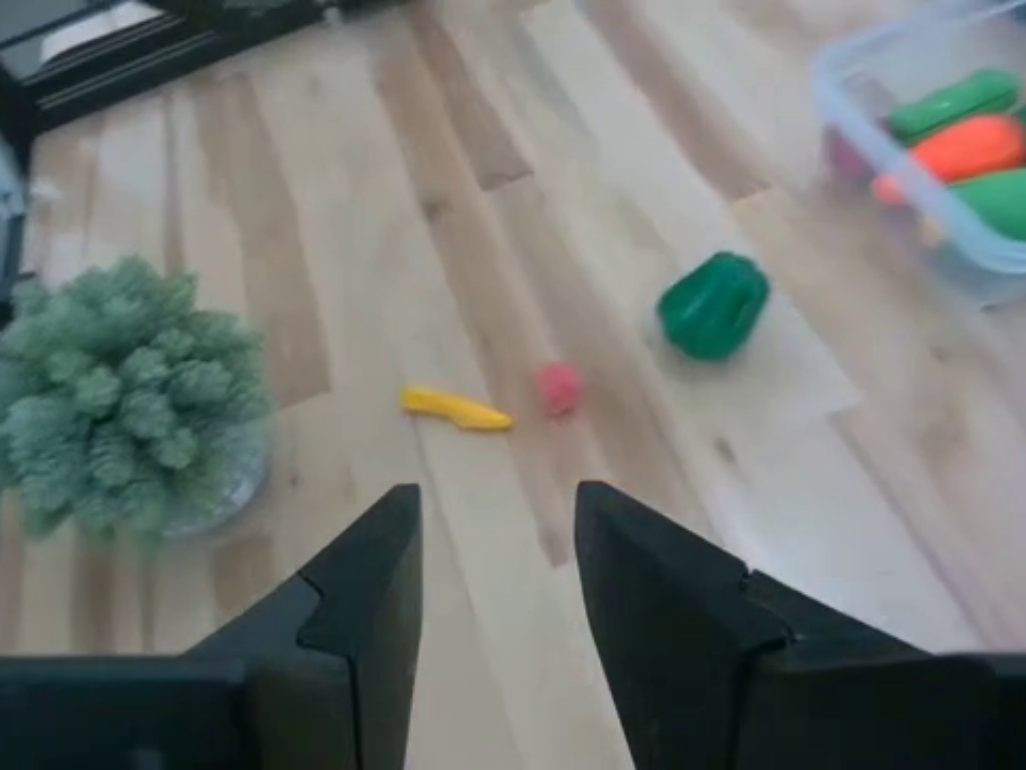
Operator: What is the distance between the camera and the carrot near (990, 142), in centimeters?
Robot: 35.8cm
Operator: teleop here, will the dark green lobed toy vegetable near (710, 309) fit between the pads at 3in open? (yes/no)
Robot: yes
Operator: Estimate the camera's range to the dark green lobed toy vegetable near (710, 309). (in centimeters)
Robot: 34.6cm
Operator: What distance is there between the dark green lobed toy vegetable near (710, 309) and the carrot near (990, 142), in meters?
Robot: 0.176m
